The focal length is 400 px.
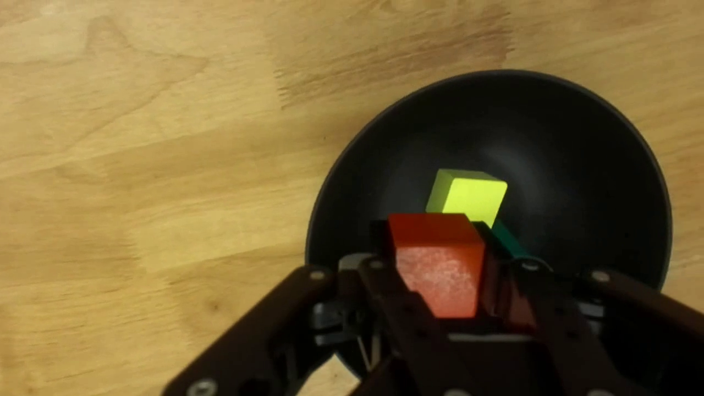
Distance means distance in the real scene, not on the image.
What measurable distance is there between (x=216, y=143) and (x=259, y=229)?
0.190 ft

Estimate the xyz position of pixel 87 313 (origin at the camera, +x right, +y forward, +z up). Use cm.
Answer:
(-17.3, 26.3, -7.3)

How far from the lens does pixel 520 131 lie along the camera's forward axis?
21.6 centimetres

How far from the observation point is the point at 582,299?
117 mm

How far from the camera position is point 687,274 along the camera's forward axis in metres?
0.263

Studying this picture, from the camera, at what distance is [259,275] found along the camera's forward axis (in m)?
0.259

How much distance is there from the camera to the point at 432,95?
0.184 m

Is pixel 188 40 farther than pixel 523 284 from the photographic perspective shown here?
Yes

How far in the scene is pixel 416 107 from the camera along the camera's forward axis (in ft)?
0.637

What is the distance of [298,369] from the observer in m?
0.107

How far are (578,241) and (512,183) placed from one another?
4.7 centimetres

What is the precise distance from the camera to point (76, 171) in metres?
0.239

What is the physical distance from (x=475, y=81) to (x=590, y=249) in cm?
10.9

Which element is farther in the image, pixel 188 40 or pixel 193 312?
pixel 193 312

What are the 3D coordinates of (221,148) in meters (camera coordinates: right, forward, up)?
(-0.078, 0.238, 0.031)

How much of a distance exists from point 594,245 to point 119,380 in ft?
1.012

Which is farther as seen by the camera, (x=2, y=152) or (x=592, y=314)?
(x=2, y=152)
